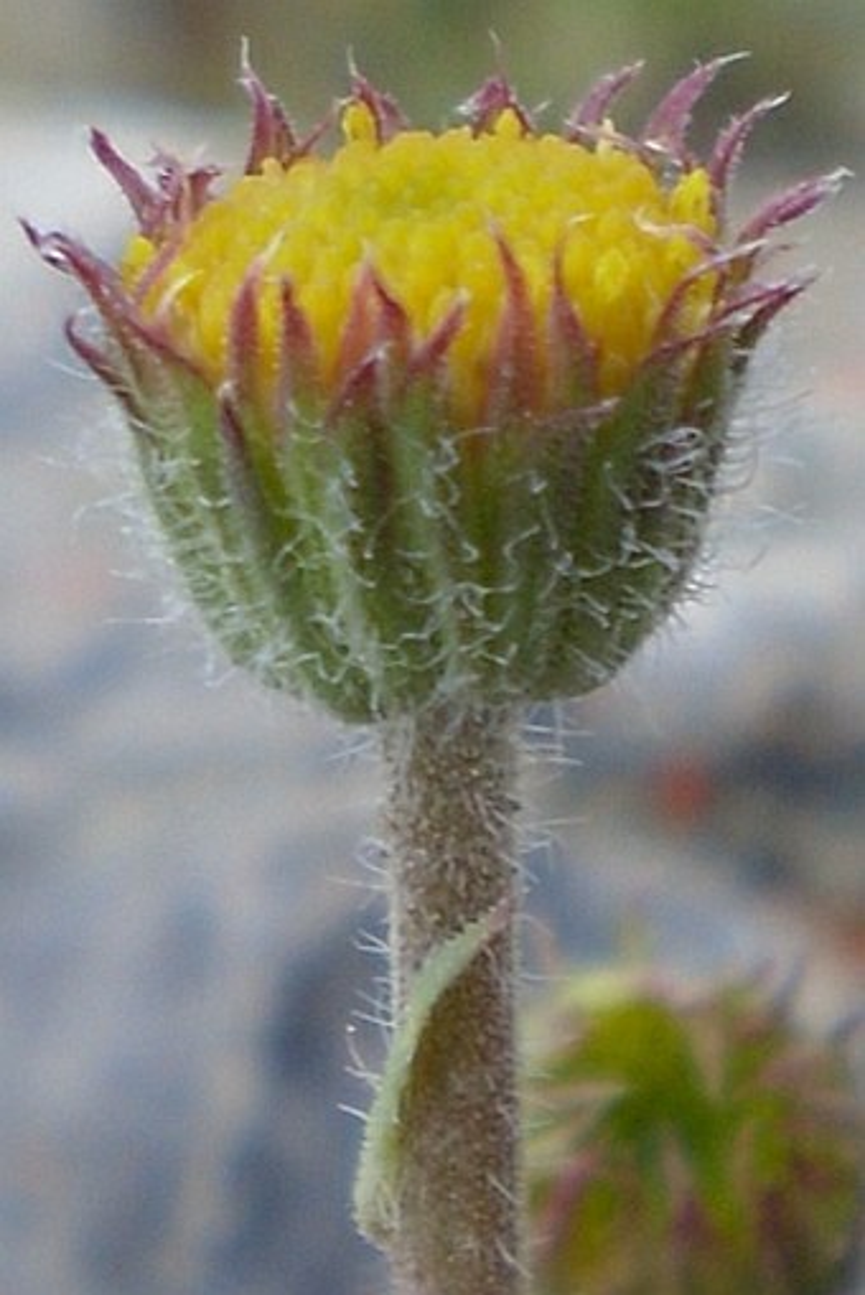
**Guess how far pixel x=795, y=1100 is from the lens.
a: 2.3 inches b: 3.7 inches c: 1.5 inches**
b

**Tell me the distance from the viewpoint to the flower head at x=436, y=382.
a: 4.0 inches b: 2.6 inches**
b

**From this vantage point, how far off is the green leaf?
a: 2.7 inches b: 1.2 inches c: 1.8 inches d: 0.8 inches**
a

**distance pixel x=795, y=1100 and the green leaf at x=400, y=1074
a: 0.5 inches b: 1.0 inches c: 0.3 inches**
b

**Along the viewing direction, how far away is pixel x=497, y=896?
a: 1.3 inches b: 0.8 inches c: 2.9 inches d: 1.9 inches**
c

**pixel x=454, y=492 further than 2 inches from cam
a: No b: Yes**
b

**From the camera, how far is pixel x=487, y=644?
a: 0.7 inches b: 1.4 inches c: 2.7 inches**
c

